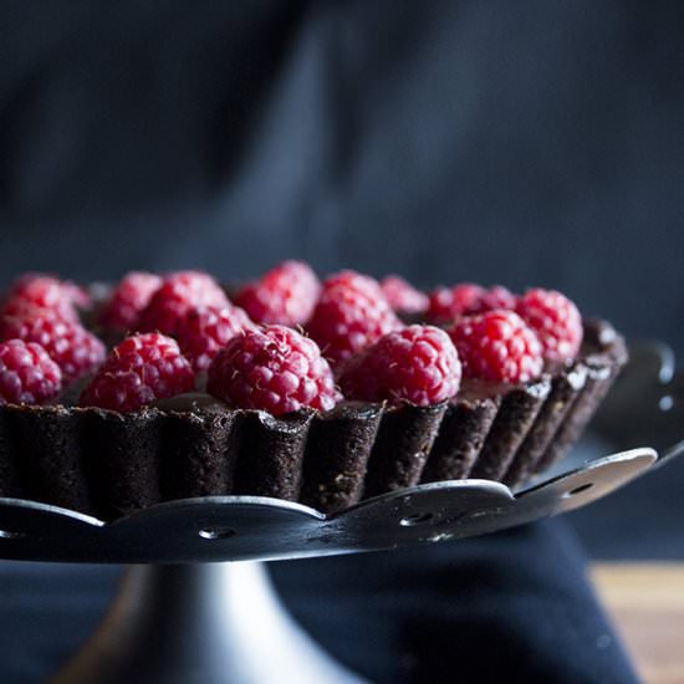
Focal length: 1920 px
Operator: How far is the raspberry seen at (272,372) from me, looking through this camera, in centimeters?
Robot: 33.6 centimeters, roughly.
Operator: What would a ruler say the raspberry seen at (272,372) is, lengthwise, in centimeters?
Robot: Probably 2.2 centimeters.
